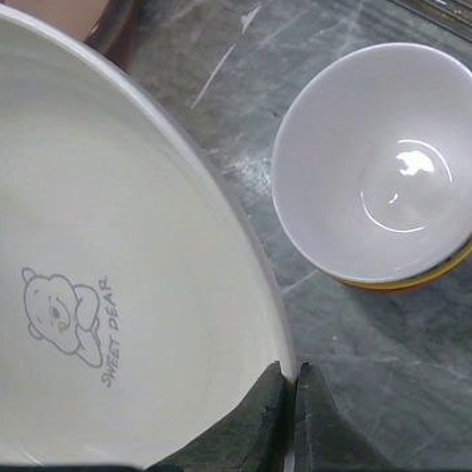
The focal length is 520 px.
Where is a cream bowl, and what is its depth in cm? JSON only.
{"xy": [387, 153], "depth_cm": 30.0}
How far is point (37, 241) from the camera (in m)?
0.179
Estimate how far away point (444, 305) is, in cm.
35.1
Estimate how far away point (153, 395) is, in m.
0.185
